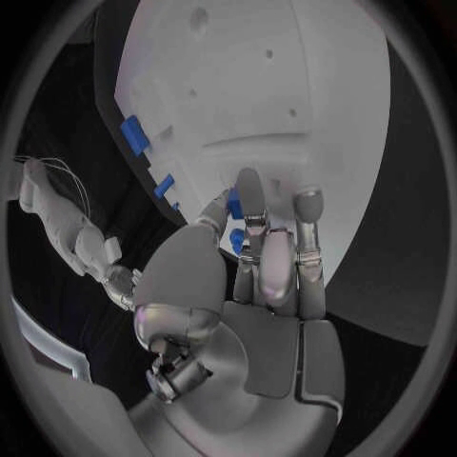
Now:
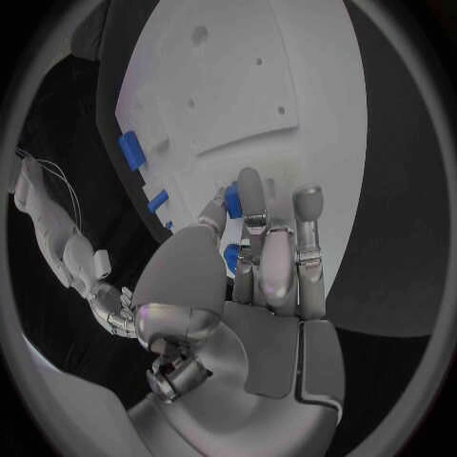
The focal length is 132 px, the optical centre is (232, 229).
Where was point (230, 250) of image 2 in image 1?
[236, 235]
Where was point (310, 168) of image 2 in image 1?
[319, 172]
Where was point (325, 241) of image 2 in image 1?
[326, 239]
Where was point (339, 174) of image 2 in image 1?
[348, 184]
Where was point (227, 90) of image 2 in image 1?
[231, 83]
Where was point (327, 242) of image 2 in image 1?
[330, 242]
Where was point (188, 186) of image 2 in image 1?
[195, 172]
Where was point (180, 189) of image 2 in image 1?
[186, 175]
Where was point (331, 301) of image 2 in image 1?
[331, 291]
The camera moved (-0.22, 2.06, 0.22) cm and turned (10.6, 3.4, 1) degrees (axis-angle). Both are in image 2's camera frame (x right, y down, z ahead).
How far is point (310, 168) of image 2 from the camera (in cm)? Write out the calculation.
In image 1: (319, 172)
Lens distortion: too large to triangulate
Estimated depth ≈ 9.3 cm
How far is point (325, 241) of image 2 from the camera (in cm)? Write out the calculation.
In image 1: (326, 239)
Lens distortion: too large to triangulate
Estimated depth ≈ 12.1 cm
